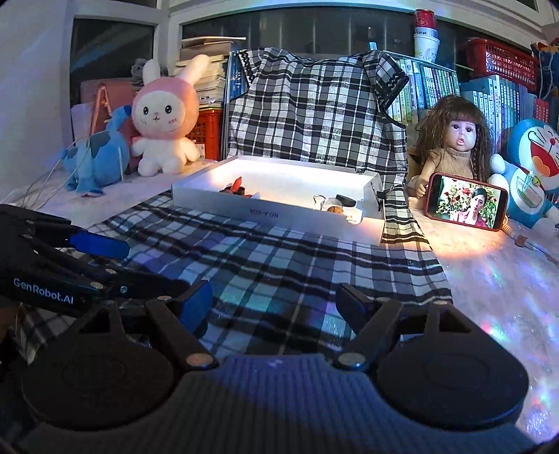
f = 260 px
Judging by eye, the spot at (121, 117) is 50.2 centimetres from the camera.
Judging by eye, the spot at (349, 3) is 57.4 centimetres from the camera.
Judging by eye, the counter at (489, 265) is 25.3 centimetres from the camera.
